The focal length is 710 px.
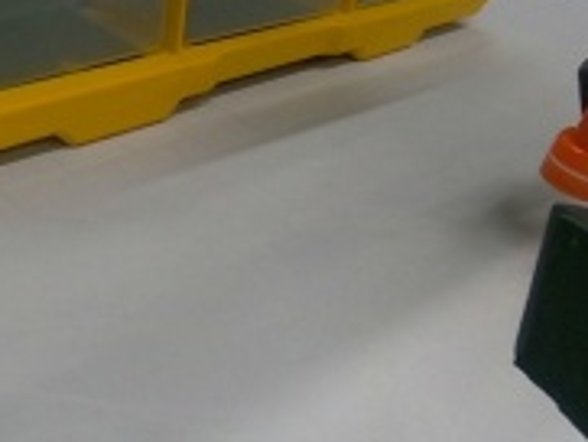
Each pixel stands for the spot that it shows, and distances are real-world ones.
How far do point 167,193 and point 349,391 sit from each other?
10.7 centimetres

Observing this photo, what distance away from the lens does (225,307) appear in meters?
0.22

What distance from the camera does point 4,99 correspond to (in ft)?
0.81

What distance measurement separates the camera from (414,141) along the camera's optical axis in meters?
0.34

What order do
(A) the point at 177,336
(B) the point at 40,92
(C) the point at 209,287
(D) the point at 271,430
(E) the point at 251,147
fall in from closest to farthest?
(D) the point at 271,430
(A) the point at 177,336
(C) the point at 209,287
(B) the point at 40,92
(E) the point at 251,147

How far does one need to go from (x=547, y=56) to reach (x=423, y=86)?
0.378ft

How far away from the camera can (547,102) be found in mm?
412

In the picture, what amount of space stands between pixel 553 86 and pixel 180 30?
231mm

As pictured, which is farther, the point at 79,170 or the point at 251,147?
the point at 251,147

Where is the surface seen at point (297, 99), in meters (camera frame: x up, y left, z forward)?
(0.059, 0.000, 0.359)

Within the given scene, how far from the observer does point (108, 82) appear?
27.6cm

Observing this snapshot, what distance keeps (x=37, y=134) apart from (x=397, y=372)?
0.16 meters

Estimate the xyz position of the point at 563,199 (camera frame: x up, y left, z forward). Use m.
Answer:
(0.008, -0.108, 0.323)

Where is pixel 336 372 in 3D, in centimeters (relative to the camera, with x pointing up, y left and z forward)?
(-4.3, -1.1, 20.5)

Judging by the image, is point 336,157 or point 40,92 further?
point 336,157

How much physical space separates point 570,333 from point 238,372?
116 millimetres

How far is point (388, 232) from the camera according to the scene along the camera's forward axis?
0.27 metres

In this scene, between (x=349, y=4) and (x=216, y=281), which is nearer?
(x=216, y=281)

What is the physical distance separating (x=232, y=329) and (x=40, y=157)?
0.11 metres

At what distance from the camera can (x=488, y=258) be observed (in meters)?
0.27

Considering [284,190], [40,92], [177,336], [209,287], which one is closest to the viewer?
[177,336]

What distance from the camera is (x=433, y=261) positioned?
263mm

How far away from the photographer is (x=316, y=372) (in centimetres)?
20.3
